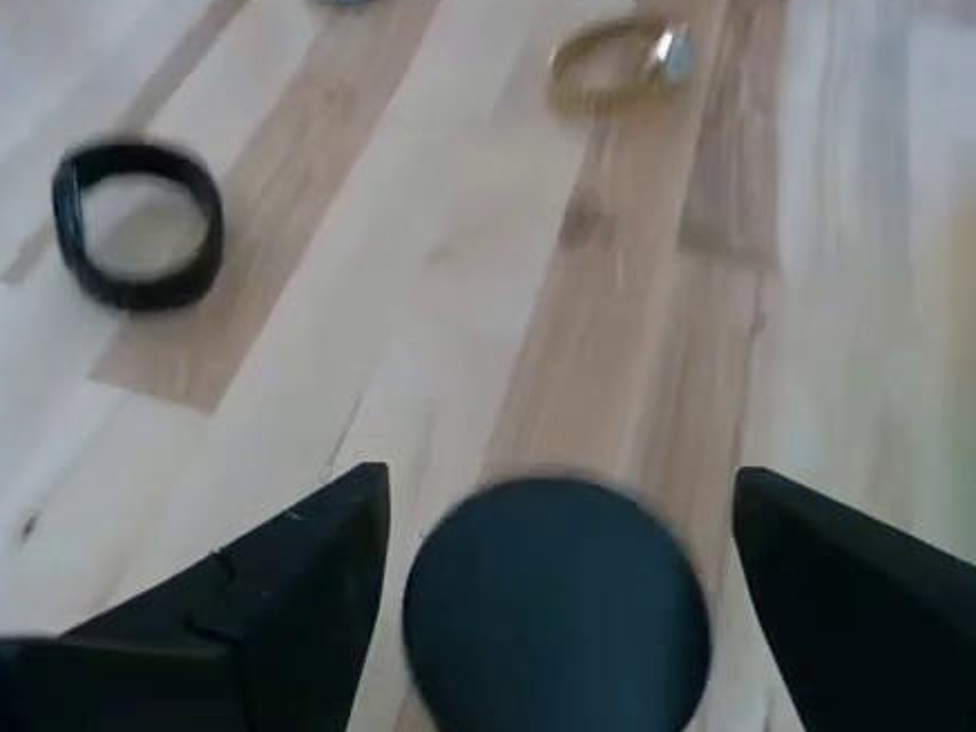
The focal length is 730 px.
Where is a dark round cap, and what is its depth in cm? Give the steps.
Pixel: (555, 605)
Opposite edges: (405, 623), (706, 623)
Span in the image = 706 - 405 = 301 px
Real span ≈ 4.5 cm
Depth = focal length × real span / span in the image = 730 × 4.5 / 301 = 10.9 cm
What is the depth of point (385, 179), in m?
0.289
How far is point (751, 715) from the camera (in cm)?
19.1
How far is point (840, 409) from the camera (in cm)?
24.0
